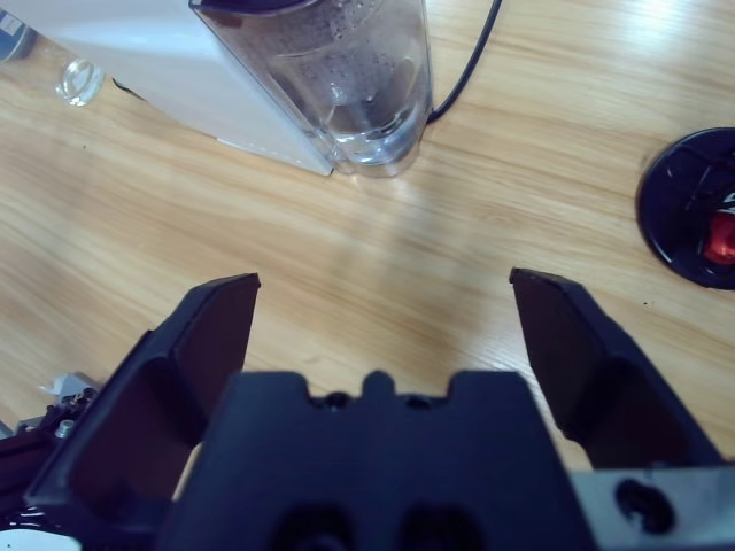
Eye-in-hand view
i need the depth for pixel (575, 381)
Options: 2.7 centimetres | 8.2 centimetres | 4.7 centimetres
8.2 centimetres
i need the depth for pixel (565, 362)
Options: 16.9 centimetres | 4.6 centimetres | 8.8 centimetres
8.8 centimetres
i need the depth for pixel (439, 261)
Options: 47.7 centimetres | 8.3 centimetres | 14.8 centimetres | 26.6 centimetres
26.6 centimetres
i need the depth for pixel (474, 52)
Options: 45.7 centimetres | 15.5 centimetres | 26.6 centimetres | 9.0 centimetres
26.6 centimetres
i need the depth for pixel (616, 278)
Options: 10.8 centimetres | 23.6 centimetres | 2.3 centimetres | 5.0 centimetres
23.6 centimetres
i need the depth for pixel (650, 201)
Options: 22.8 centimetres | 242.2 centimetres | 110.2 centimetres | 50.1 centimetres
22.8 centimetres
